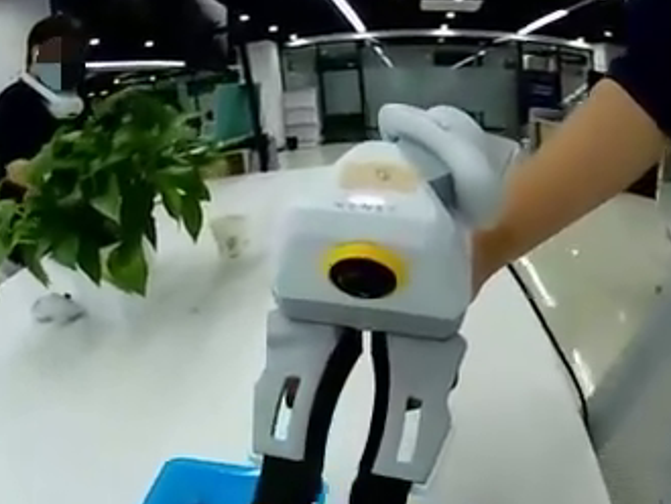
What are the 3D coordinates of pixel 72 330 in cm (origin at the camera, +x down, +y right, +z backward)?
(11.1, -42.9, -60.0)

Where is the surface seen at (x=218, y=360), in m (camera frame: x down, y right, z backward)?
(0.128, -0.140, -0.489)

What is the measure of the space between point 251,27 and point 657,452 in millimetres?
6730

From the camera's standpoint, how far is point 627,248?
2824 millimetres

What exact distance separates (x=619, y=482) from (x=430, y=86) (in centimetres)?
657.1

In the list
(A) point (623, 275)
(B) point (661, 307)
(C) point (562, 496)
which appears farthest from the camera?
(A) point (623, 275)

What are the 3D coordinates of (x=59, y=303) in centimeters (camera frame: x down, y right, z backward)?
(6.9, -46.9, -62.5)

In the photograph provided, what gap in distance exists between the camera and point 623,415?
1.027ft

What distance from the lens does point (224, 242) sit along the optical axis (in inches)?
30.35

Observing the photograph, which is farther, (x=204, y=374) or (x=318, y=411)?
(x=204, y=374)

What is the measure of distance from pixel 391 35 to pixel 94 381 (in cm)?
661.1

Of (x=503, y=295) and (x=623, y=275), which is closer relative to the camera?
(x=503, y=295)

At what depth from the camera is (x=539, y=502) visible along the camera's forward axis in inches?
10.35

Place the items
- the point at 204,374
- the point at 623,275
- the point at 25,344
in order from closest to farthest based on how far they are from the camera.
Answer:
1. the point at 204,374
2. the point at 25,344
3. the point at 623,275

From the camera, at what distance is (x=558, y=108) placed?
5.412m

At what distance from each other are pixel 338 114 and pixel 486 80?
233.9cm

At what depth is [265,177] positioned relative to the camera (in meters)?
1.612

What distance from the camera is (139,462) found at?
0.333 meters

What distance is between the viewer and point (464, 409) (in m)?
0.377

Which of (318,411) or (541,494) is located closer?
(318,411)

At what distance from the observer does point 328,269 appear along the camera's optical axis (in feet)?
0.463

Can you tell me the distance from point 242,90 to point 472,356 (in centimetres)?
160.0

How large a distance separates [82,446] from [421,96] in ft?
21.592
